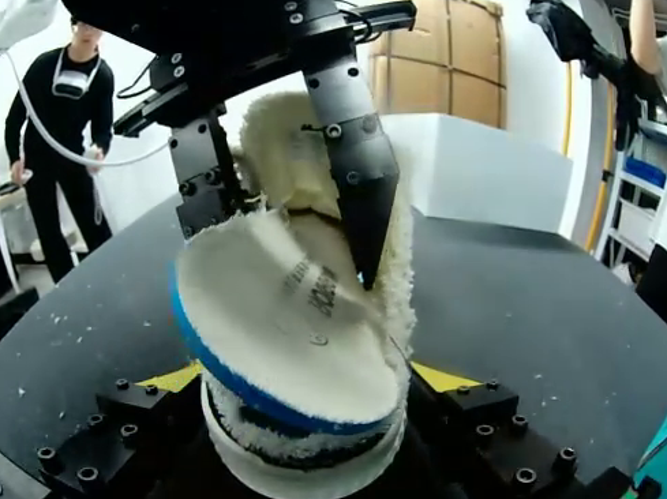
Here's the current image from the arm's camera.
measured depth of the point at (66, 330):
5 in
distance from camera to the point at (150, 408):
2 in
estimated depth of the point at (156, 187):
58 in
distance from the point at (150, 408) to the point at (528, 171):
20 in
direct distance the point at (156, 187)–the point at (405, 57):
62 in
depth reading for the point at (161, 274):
8 in
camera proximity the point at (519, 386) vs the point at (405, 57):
the point at (519, 386)
